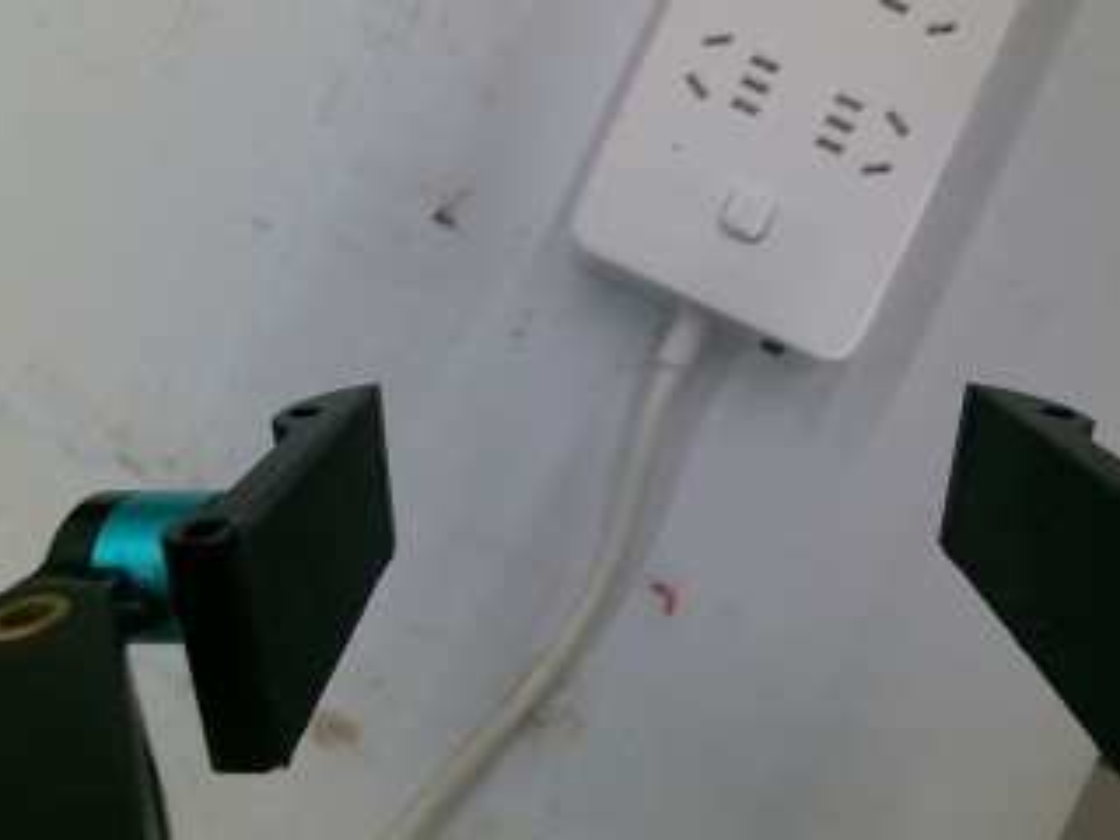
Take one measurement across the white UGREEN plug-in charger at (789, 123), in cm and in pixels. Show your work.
True size ≈ 8.5 cm
Edges: (645, 57), (928, 188)
Size in the image = √((928 - 645)² + (188 - 57)²) = 312 px
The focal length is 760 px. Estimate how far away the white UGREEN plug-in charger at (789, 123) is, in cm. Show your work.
Distance from the camera = focal length × true size / size in the image = 760 × 8.5 / 312 = 20.7 cm
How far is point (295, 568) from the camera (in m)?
0.080
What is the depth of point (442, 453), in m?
0.238
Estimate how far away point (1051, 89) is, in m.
0.233
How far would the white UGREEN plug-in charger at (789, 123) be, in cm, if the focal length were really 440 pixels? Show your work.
Distance from the camera = focal length × true size / size in the image = 440 × 8.5 / 312 = 12.0 cm
